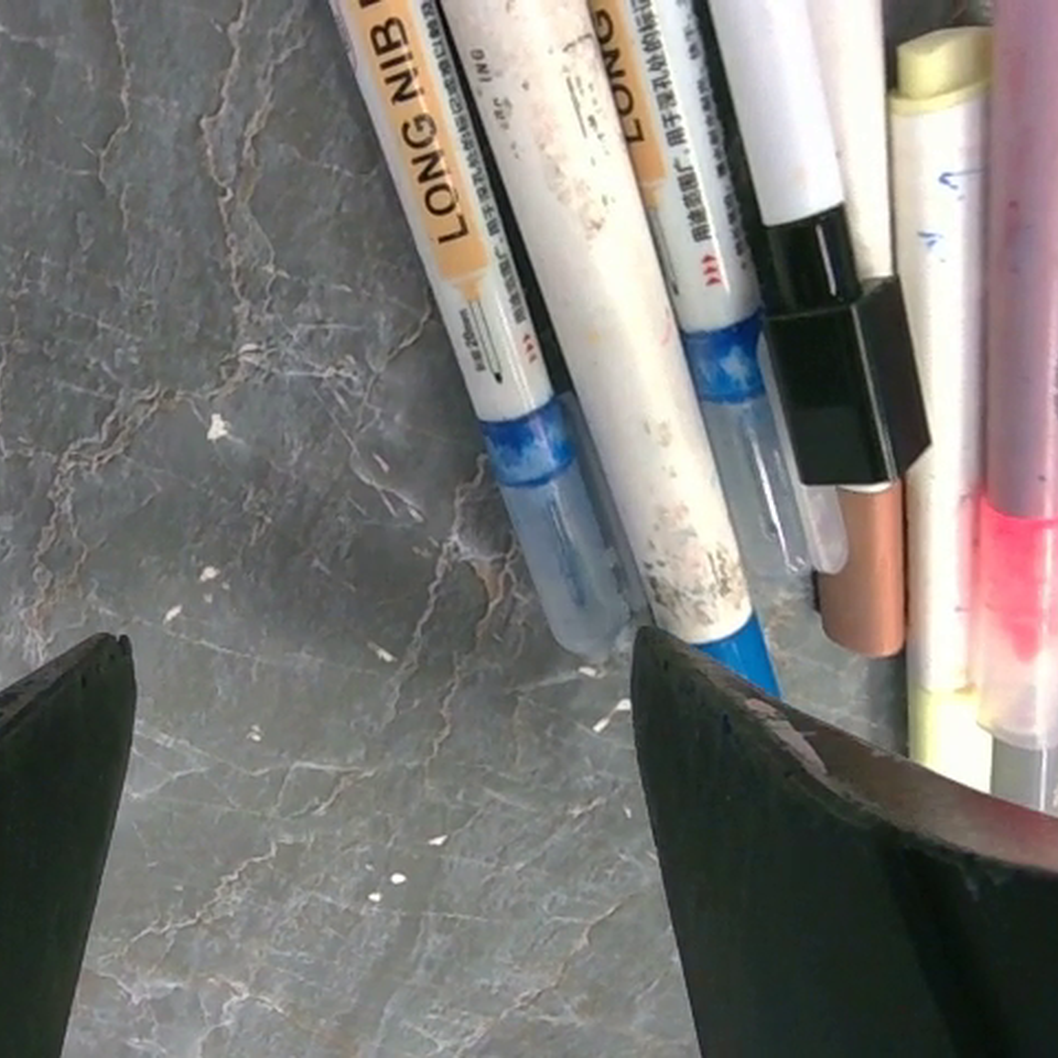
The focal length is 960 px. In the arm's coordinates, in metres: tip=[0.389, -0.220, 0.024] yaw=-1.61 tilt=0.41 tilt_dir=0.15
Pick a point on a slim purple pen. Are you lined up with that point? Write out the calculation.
Slim purple pen: pixel (1054, 364)
Where the gripper would land: (385, 612)
Offset right in the picture ≈ 0.082 m
Offset up in the picture ≈ 0.051 m
Picture right, in the arm's axes = (cos(yaw), sin(yaw)) = (cos(-1.61), sin(-1.61)) = (-0.039, -0.999)
Picture up, in the arm's axes = (-sin(yaw), cos(yaw)) = (0.999, -0.039)
Move = offset right × picture right + offset up × picture up = 0.082 × (-0.039, -0.999) + 0.051 × (0.999, -0.039) = (0.048, -0.084) m
New position = tip + move = (0.389, -0.220) + (0.048, -0.084) = (0.437, -0.304) m
Distance to move = √(0.048² + (-0.084)²) = 0.097 m
Lined up (within 0.02 m)? 0.097 ≥ 0.02, so no
